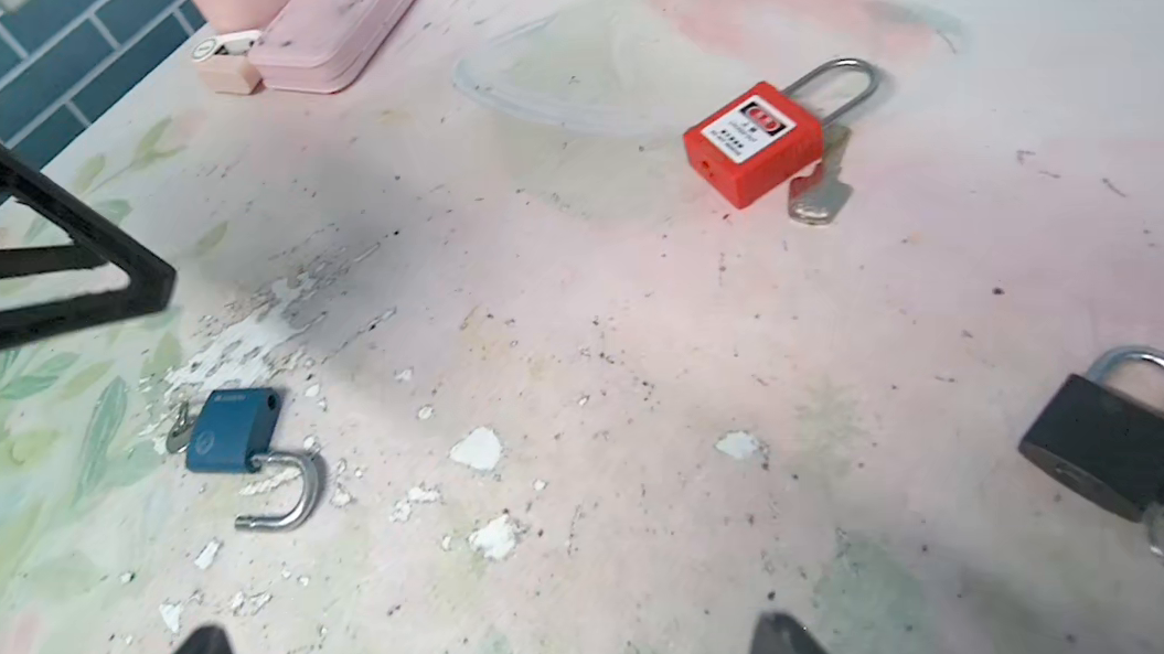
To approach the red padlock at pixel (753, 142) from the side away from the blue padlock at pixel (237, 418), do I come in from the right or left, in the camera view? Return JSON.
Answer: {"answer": "right"}
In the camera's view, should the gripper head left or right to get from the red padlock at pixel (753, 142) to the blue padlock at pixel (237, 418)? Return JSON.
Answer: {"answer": "left"}
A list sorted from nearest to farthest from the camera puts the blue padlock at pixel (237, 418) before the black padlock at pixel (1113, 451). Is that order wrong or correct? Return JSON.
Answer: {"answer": "wrong"}
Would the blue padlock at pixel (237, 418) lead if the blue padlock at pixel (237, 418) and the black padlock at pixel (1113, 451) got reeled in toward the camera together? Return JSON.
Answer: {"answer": "no"}
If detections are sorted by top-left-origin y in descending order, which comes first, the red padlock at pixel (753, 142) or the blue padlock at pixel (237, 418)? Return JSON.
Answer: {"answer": "the blue padlock"}
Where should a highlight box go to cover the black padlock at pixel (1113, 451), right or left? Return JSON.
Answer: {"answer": "right"}
